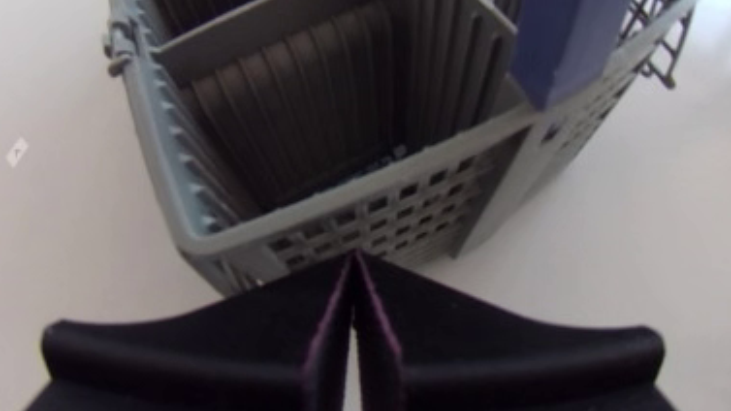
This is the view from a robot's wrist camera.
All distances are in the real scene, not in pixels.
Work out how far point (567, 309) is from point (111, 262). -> roughly 212 mm
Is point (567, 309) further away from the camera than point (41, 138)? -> no
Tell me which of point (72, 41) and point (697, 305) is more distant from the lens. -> point (72, 41)
